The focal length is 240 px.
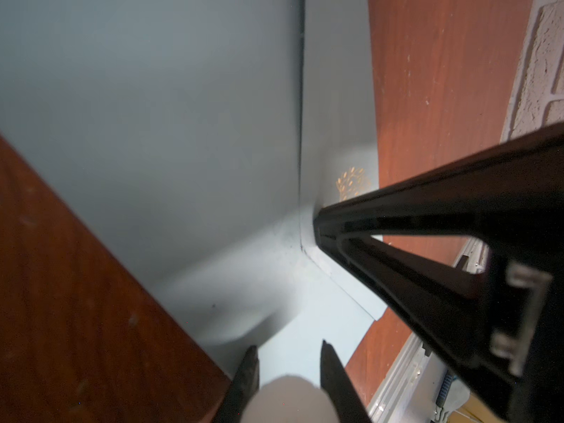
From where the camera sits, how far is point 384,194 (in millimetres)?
83

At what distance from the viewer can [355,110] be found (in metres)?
0.111

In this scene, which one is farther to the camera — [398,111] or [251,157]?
[398,111]

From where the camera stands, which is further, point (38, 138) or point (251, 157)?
point (251, 157)

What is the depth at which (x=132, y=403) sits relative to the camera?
6.6 cm

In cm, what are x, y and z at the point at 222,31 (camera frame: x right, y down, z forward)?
(-1.5, -4.3, 6.4)

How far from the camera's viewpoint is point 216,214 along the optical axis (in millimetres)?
73

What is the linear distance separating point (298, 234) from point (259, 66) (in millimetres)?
59

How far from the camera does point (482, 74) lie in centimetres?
26.3

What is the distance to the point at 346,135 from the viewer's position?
0.362ft

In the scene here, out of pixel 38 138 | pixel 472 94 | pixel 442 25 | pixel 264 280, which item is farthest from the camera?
pixel 472 94

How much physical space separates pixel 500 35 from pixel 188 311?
0.420 metres

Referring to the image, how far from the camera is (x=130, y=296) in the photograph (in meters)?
0.061

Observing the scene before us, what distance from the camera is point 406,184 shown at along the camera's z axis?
7.8 centimetres

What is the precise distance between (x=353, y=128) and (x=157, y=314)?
0.104 meters

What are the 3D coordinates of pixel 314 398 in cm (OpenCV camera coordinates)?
(0.9, 4.8, 6.4)

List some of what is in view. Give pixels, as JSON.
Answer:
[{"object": "small gold ornament", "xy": [351, 181]}, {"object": "white stick", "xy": [284, 399]}]

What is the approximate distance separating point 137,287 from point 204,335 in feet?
0.094
